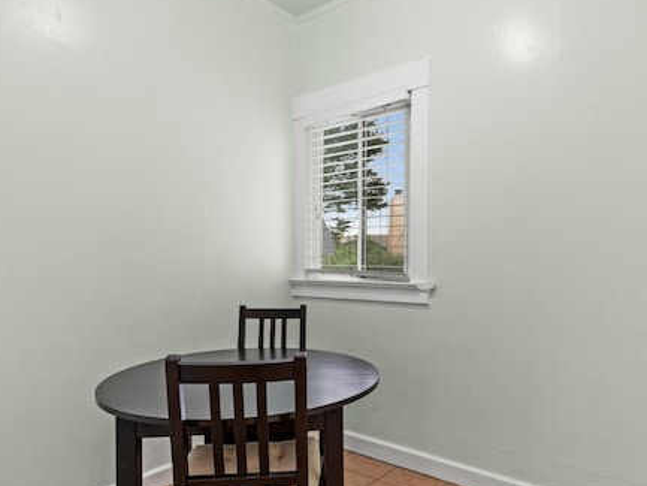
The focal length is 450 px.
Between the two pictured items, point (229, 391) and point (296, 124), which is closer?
point (229, 391)

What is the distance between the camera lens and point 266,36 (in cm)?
303

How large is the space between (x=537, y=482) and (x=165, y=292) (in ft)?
6.78

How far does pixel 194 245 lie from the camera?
2.57 m

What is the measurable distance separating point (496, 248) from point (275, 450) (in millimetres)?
1402

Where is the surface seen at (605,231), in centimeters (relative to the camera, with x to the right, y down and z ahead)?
(123, -5, 191)

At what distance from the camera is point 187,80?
2574 millimetres

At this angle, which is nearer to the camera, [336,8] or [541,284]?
[541,284]

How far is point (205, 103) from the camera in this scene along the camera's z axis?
105 inches

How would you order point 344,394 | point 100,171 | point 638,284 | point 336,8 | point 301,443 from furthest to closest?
point 336,8, point 100,171, point 638,284, point 344,394, point 301,443

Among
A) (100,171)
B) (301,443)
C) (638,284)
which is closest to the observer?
(301,443)

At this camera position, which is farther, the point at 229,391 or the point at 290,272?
the point at 290,272

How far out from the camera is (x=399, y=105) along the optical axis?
2672 millimetres

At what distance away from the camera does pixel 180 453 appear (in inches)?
49.6

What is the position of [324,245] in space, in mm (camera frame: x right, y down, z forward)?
(16, 25, 3058)

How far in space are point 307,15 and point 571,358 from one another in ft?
8.67

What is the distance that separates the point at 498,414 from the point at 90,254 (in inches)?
82.7

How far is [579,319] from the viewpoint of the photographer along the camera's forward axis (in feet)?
6.46

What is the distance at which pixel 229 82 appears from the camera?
2796 millimetres

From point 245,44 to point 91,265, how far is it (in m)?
1.63

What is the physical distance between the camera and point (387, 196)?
8.94ft

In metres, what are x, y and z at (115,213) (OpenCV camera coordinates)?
(-0.99, -0.14, 2.25)

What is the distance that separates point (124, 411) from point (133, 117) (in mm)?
1526
